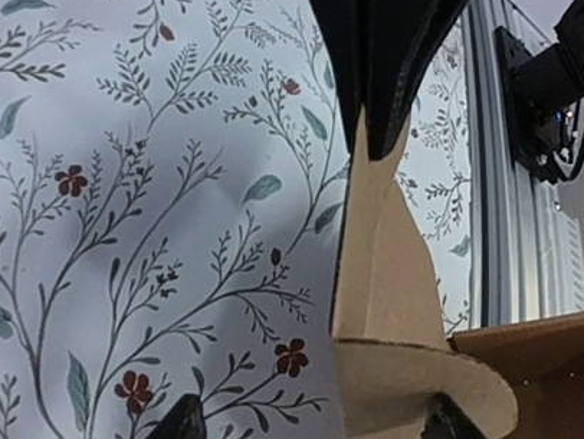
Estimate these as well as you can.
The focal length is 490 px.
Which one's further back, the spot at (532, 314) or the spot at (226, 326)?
The spot at (532, 314)
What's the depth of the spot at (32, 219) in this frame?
About 17.6 cm
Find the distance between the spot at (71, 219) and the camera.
About 18.5 cm
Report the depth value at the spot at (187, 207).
About 21.7 cm
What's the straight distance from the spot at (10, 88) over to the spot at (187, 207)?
About 9.7 cm
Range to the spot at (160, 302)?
About 19.5 cm
